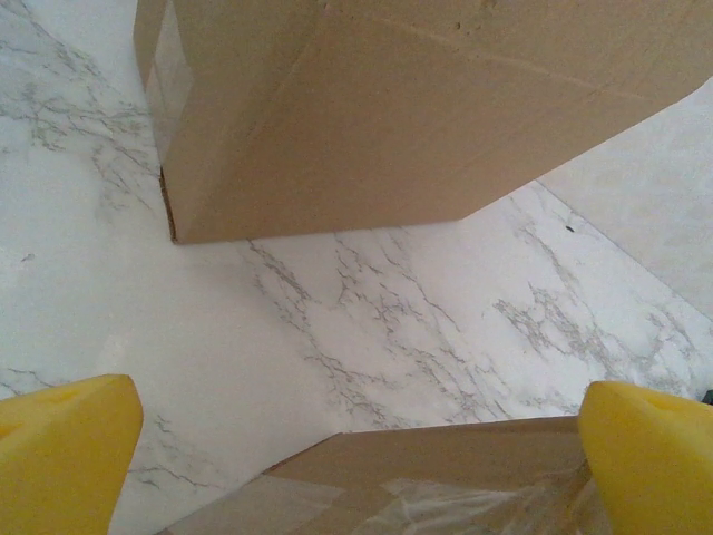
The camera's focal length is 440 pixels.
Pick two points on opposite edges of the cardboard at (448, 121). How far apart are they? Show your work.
Physical span ≈ 26.2 cm
Edges: (155, 121), (640, 121)
Span in the image = 640 − 155 = 485 px
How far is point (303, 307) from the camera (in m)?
0.257
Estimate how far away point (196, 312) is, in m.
0.223
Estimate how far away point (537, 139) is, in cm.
22.3
